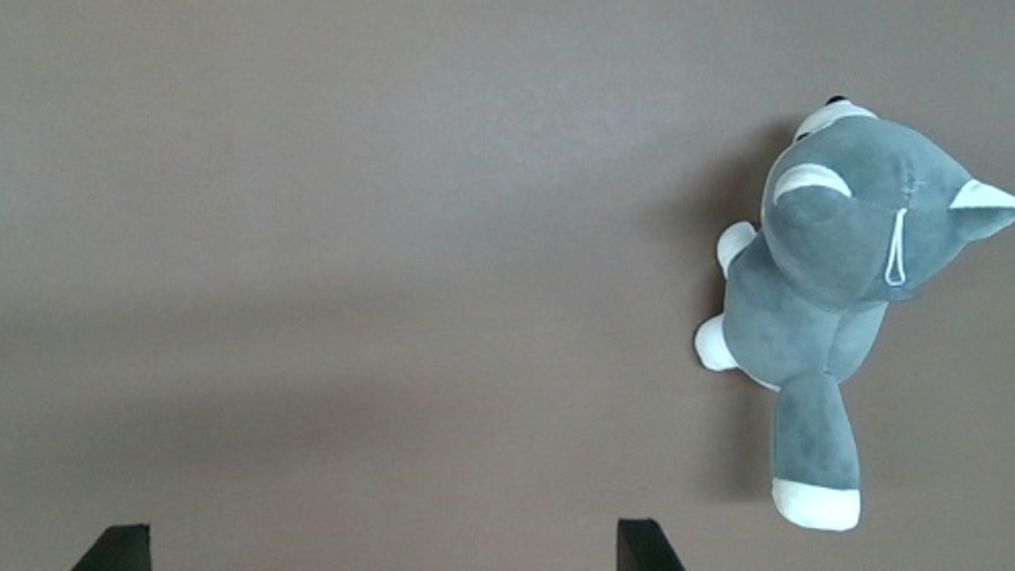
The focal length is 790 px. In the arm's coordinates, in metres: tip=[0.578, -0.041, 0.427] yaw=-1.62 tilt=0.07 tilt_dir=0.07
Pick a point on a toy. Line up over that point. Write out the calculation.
Toy: at (869, 211)
Spot straight below the gripper: (422, 295)
Error right in the picture ≈ 0.258 m
Error up in the picture ≈ 0.061 m
Picture right, in the arm's axes = (cos(yaw), sin(yaw)) = (cos(-1.62), sin(-1.62)) = (-0.049, -0.999)
Picture up, in the arm's axes = (-sin(yaw), cos(yaw)) = (0.999, -0.049)
Move = error right × picture right + error up × picture up = 0.258 × (-0.049, -0.999) + 0.061 × (0.999, -0.049) = (0.048, -0.261) m
Goal = tip + move = (0.578, -0.041) + (0.048, -0.261) = (0.626, -0.302) m
Length of the move = √(0.048² + (-0.261)²) = 0.265 m
Lined up already (within 0.02 m)? 0.265 ≥ 0.02, so no
